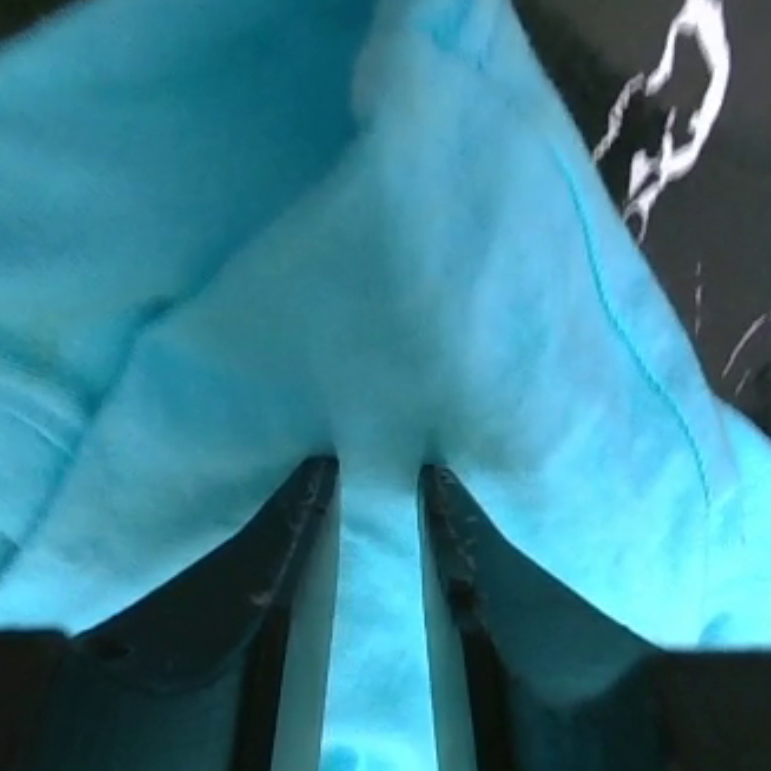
the turquoise cloth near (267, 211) z-depth = 12.7 cm.
L/R of the turquoise cloth w.r.t. gripper = Left.
